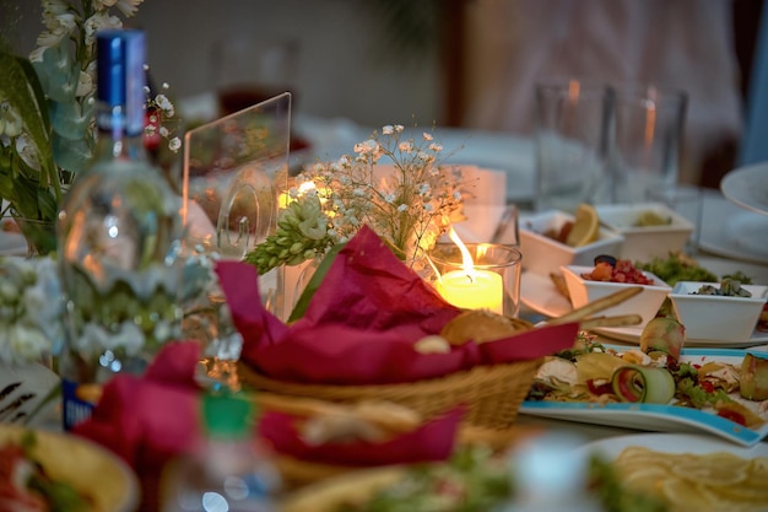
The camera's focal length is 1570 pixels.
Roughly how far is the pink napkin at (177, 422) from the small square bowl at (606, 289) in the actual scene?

Approx. 1.9 ft.

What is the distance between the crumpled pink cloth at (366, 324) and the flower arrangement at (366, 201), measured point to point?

Approx. 0.6 ft.

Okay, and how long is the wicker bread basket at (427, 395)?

Approx. 0.7 ft.

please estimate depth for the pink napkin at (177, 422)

Approx. 3.4 ft.

